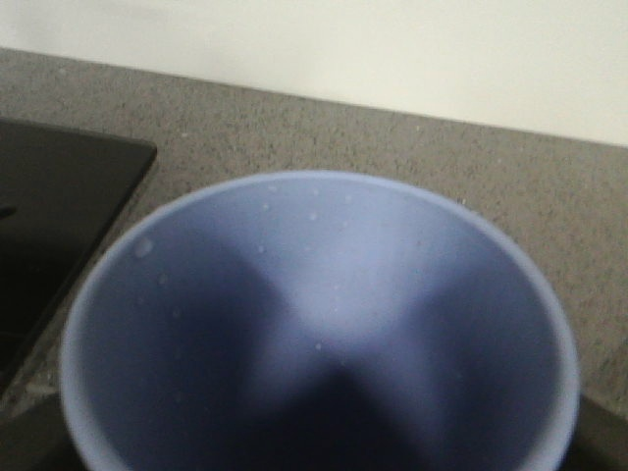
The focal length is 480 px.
The spot at pixel <29, 48> vs the spot at pixel <399, 211>, which is nearer the lens? the spot at pixel <399, 211>
Say the depth of the spot at pixel <184, 371>. 109 millimeters
Depth estimate for the spot at pixel <379, 241>, please. 117 millimeters
Looking at this photo, is the spot at pixel <18, 52> or the spot at pixel <333, 277> farther from where the picture was taken? the spot at pixel <18, 52>
What's the range from the camera to the spot at pixel <28, 39>? 384 millimeters
Q: distance between the spot at pixel <18, 52> and the spot at pixel <184, 371>? 382 millimeters
